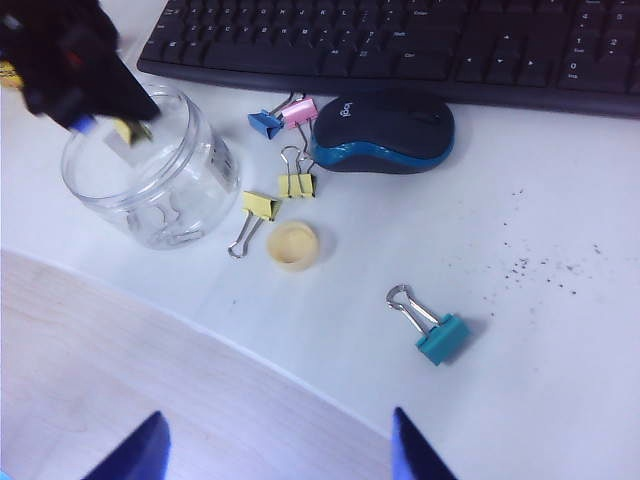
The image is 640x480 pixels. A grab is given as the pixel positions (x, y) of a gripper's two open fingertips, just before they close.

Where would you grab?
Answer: [[367, 178], [383, 81]]

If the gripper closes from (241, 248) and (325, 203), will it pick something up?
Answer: No

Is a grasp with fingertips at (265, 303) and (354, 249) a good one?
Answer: No

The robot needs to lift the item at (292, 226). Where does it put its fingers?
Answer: [[263, 274], [327, 224]]

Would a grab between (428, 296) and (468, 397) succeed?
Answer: No

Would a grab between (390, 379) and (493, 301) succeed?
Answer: Yes

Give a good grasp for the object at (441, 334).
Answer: [[407, 381], [476, 300]]

